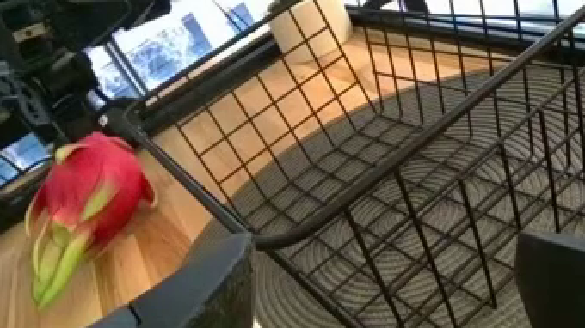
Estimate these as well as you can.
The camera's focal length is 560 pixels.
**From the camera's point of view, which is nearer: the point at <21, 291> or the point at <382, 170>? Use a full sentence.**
Depth-wise, of the point at <21, 291> and the point at <382, 170>, the nearer is the point at <382, 170>.

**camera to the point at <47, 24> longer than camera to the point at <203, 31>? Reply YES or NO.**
NO.

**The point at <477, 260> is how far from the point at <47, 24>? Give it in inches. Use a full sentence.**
The actual distance between the point at <47, 24> and the point at <477, 260> is close to 17.7 in.

